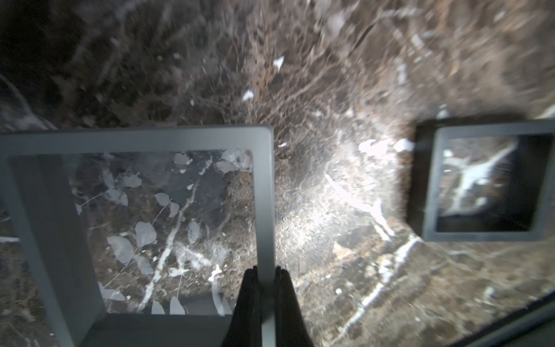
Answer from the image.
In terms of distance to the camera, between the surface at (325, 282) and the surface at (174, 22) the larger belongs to the surface at (325, 282).
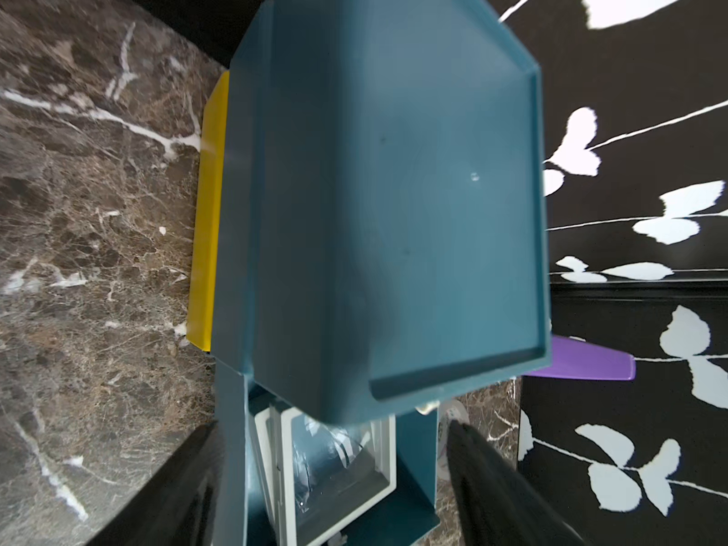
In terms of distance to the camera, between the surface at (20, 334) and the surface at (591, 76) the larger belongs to the surface at (591, 76).
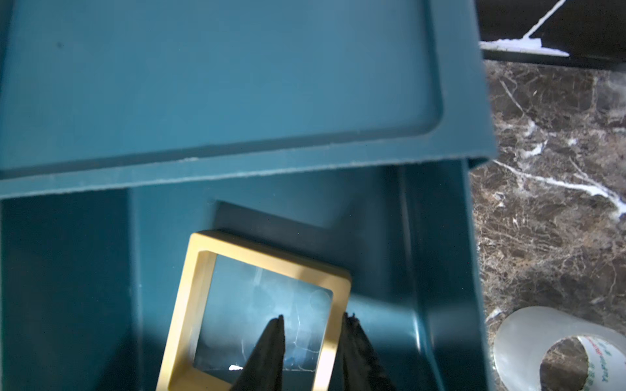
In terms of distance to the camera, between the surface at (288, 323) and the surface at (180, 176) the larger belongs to the surface at (288, 323).
